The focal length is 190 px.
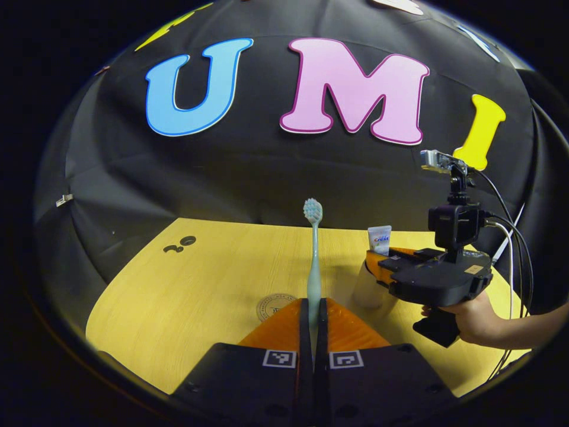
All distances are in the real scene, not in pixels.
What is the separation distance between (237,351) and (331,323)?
0.06 m

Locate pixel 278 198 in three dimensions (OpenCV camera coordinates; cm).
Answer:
(-1.8, -4.9, 54.3)

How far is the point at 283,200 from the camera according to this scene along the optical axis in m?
0.54

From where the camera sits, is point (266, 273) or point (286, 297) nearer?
point (286, 297)

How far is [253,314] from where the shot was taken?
30.3cm

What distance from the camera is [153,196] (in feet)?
1.78

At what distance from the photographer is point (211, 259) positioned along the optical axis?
45.0cm

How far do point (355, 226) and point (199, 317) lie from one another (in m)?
0.52

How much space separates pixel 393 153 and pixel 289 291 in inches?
17.98

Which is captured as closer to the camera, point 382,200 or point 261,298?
point 261,298

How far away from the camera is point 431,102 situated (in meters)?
0.30

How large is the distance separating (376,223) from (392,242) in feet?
0.29

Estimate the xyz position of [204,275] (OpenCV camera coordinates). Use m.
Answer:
(-0.192, 0.159, 0.395)

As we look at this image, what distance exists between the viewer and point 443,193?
0.44 metres

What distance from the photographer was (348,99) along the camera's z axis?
1.140ft

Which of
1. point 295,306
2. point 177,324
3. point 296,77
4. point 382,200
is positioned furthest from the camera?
point 382,200

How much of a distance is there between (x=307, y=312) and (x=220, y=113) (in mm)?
472

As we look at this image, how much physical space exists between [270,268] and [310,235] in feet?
0.62

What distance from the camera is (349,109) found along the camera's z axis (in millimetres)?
362

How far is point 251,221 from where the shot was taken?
605 mm

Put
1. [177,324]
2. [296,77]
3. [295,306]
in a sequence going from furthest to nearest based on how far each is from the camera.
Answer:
[296,77]
[177,324]
[295,306]

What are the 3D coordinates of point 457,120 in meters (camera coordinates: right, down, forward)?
(0.460, -0.308, 0.297)

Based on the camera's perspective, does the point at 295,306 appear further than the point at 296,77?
No
